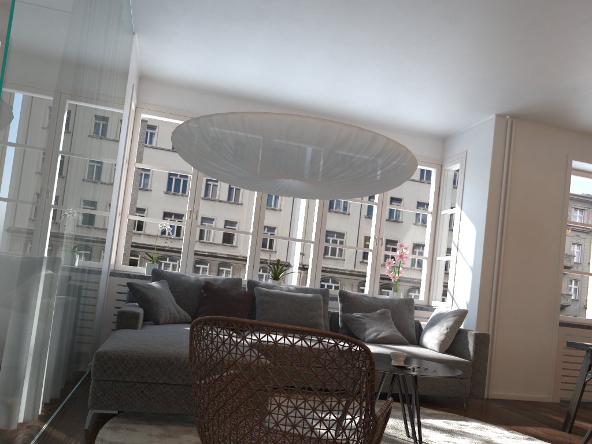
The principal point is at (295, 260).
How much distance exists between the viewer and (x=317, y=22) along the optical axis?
3.73 m

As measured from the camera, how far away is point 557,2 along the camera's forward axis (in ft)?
10.4

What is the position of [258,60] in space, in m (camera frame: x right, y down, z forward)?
(-0.33, -1.75, 4.47)

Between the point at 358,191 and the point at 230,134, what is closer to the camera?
the point at 230,134

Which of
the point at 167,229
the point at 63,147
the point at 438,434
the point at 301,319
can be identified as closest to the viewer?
the point at 63,147

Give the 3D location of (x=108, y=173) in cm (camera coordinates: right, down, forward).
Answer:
(-138, -64, 375)

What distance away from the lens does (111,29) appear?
3.07 meters

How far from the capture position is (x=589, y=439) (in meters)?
3.45

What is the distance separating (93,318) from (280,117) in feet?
8.14

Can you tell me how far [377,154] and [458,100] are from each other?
2.72 m

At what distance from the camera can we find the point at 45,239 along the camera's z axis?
6.86ft

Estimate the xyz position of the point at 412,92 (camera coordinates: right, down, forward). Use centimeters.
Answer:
(109, -157, 479)

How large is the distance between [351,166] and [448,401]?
110 inches

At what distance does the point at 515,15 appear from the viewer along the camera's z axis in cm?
337

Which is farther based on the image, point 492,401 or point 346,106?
point 346,106

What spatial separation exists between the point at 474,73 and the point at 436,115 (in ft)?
3.42

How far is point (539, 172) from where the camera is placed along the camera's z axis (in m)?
5.20

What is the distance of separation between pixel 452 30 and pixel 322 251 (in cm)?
261

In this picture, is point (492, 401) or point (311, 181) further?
point (492, 401)

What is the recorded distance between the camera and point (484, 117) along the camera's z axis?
5.20 meters

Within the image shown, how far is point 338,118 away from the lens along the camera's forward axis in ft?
18.6

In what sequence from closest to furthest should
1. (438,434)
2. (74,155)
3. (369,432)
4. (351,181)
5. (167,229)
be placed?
(369,432), (74,155), (351,181), (438,434), (167,229)

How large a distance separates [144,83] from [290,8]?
2.17 metres
